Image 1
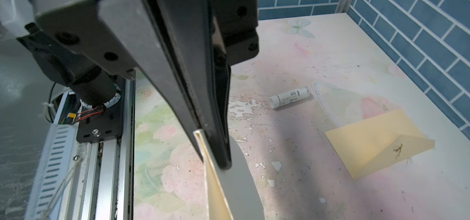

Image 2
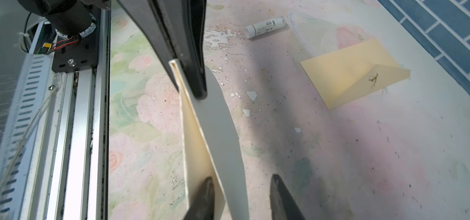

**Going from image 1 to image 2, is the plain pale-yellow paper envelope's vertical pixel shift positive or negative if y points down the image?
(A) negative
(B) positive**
A

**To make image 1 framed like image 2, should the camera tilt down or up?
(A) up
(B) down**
B

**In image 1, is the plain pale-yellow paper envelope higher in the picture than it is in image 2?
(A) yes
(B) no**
B

